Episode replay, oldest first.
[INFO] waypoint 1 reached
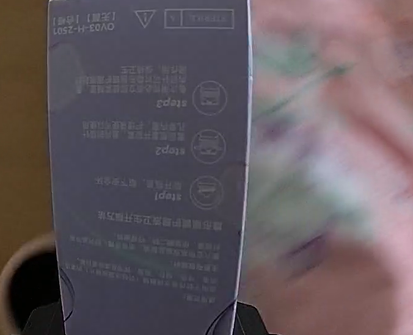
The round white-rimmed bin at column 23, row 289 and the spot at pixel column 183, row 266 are 18.5 inches apart.
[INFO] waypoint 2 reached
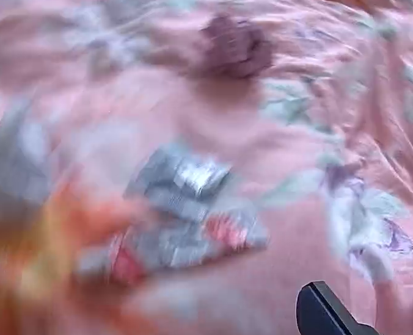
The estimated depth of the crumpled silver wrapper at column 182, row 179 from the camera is 8.0 inches.
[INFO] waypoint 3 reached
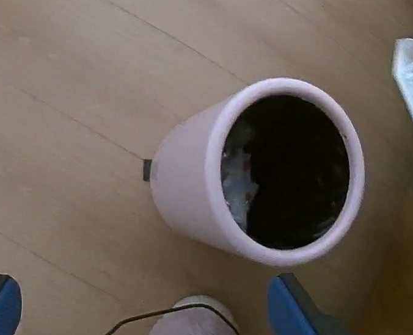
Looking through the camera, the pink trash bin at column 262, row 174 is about 20.7 inches away.
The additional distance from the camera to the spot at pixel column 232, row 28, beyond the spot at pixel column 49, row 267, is 4.8 inches.
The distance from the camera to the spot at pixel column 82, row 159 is 20.0 inches.
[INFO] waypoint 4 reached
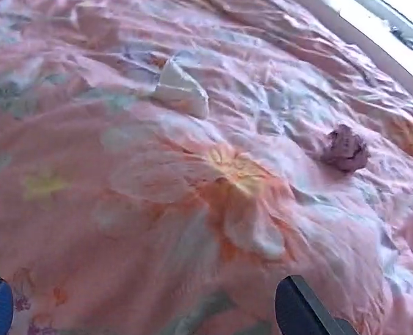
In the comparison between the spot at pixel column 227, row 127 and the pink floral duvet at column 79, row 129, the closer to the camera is the pink floral duvet at column 79, row 129.
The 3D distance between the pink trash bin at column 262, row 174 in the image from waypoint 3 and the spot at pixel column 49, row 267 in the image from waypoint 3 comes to 12.8 inches.
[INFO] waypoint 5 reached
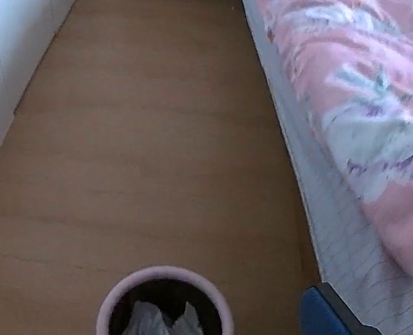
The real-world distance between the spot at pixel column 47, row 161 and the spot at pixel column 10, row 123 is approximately 7.6 inches.
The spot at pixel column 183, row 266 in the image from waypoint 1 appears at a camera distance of 2.8 inches.
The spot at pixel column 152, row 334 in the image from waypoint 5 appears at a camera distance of 21.1 inches.
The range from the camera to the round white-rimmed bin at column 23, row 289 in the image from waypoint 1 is 17.6 inches.
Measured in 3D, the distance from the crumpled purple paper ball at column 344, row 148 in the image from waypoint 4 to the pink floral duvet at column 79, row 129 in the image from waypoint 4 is 12.7 inches.
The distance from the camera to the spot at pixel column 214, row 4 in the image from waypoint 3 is 23.5 inches.
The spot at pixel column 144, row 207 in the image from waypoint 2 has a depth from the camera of 7.2 inches.
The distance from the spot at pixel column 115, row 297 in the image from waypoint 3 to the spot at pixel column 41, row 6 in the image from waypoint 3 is 18.0 inches.
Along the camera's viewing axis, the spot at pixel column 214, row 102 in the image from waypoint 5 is 43.1 inches out.
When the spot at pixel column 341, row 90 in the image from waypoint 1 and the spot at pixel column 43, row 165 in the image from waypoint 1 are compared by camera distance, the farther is the spot at pixel column 43, row 165 in the image from waypoint 1.
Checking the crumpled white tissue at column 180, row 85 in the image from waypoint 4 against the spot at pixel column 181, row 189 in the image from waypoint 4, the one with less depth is the spot at pixel column 181, row 189 in the image from waypoint 4.
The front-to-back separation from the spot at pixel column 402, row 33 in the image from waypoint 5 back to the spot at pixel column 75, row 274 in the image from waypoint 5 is 7.0 inches.
